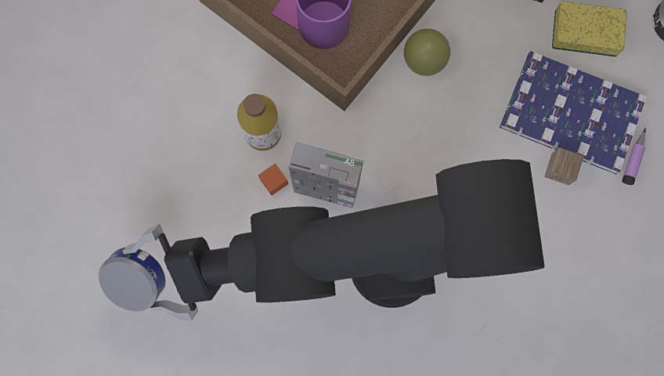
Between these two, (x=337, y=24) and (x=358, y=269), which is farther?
(x=337, y=24)

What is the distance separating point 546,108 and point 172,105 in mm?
588

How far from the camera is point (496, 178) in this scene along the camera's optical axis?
0.742 meters

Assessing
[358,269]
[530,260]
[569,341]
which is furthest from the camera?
[569,341]

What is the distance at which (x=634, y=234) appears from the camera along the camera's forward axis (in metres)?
1.186

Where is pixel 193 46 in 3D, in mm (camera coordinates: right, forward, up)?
(-224, 1242, 227)

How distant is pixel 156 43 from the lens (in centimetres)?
124.3

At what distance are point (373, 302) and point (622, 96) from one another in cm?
51.0

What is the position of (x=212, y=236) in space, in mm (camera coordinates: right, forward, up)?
(-183, 1182, -75)

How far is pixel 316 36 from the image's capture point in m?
1.188

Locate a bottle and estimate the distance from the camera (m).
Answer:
(259, 121), 1.091 m

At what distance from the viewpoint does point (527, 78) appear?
1.219 meters

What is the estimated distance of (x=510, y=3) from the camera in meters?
1.260

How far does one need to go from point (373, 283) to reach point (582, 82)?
1.588ft

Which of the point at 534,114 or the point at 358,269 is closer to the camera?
the point at 358,269

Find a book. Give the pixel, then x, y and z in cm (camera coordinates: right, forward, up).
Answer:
(573,112), at (37.8, 120.8, 11.8)

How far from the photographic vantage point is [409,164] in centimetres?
120.6

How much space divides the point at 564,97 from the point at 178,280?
0.660m

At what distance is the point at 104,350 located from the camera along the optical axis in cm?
114.7
